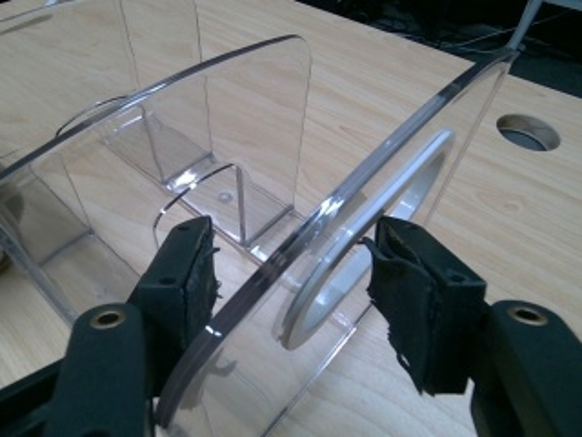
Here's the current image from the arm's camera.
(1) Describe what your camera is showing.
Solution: Two black gripper fingers are on either side of a clear plastic panel with a white ring against it, part of a transparent organizer with dividers on a light wood-look table.
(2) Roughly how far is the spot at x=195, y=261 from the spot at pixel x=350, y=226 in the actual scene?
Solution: 3.6 centimetres
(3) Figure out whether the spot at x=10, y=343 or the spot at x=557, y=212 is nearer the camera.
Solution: the spot at x=10, y=343
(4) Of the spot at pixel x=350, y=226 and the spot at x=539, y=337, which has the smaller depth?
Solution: the spot at x=539, y=337
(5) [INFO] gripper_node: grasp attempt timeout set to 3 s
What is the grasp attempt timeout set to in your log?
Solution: 3 s
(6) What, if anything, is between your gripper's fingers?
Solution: A clear plastic panel and a white ring
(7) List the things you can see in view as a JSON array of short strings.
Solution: ["clear plastic organizer with dividers", "white ring", "black gripper fingers", "light wood-look table", "round hole in the table", "cables in the background"]
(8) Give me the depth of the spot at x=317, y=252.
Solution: 8.2 centimetres
